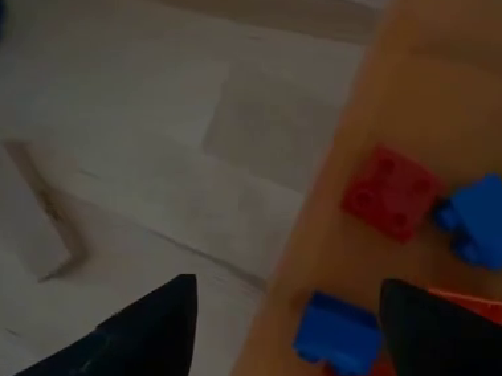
Q1. If a card slides sideways across the lens and the wooden block seen at (35, 224) is still visible after the small blue brick seen at (338, 335) is hidden, which side did the card come from, left or right? Answer in JSON.
A1. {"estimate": "right"}

Q2. Which word wrongly describes where the wooden block seen at (35, 224) is relative to the small blue brick seen at (338, 335), right or left? Answer in JSON.
A2. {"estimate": "right"}

Q3. Ranking the objects by how close they appear to the image's bottom edge, closest first, does the wooden block seen at (35, 224) rank above the small blue brick seen at (338, 335)? Answer in JSON.
A3. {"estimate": "no"}

